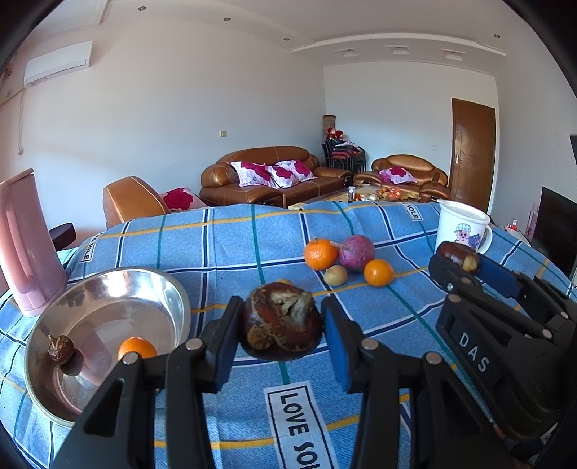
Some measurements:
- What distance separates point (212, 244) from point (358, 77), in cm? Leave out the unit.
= 465.7
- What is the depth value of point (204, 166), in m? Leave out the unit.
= 2.479
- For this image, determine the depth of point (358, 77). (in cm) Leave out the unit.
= 319.0
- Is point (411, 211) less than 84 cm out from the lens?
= Yep.
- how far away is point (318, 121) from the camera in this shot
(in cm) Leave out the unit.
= 384.7
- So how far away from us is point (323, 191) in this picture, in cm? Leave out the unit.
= 279.5
